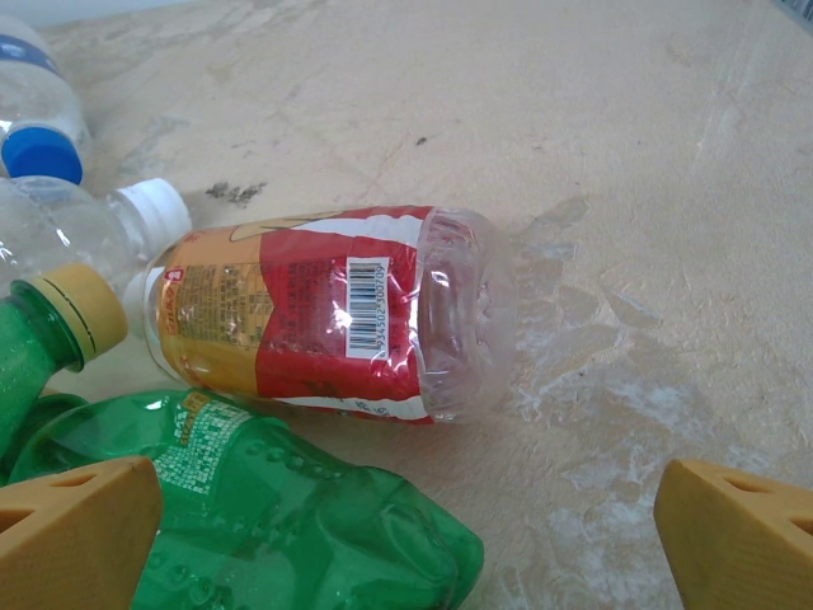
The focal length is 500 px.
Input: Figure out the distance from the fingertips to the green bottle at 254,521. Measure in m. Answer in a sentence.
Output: The gap is 0.044 m.
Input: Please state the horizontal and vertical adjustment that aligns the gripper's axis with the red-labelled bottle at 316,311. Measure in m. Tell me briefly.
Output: About 0.023 m to the left and 0.013 m up.
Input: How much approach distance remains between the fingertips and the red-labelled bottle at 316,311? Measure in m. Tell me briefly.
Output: 0.044 m in the pointing direction.
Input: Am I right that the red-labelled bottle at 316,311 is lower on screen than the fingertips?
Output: No.
